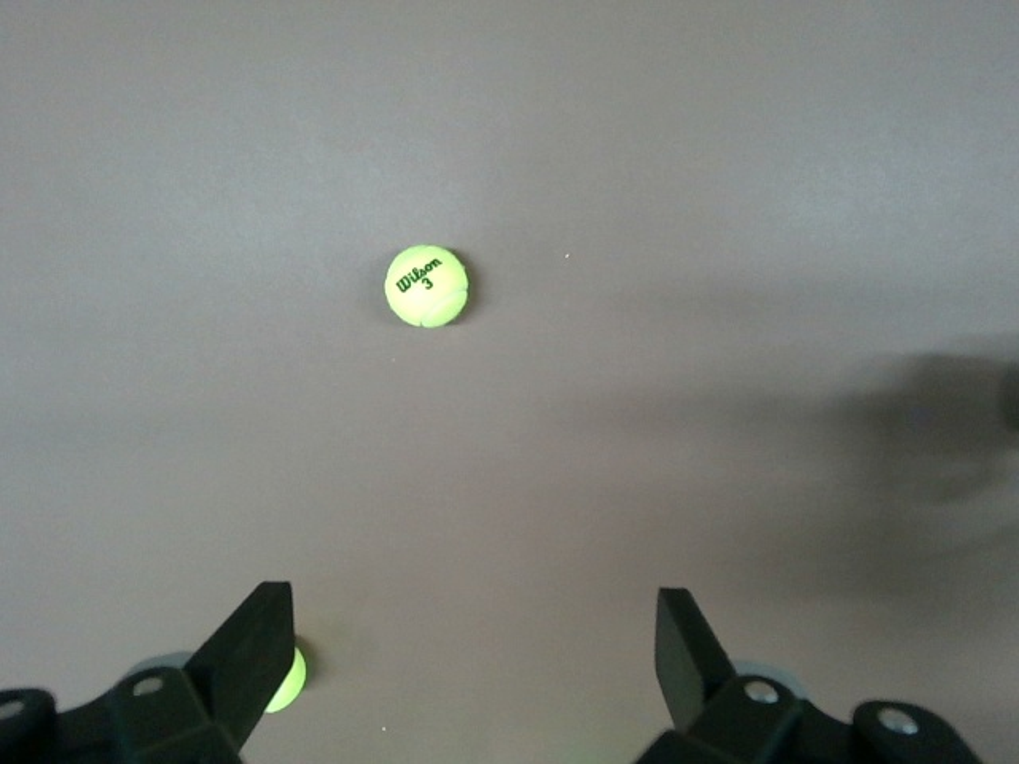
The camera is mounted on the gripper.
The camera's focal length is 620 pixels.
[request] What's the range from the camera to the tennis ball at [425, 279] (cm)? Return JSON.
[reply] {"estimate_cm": 49.7}
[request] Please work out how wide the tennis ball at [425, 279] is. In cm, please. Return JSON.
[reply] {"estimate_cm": 6.6}
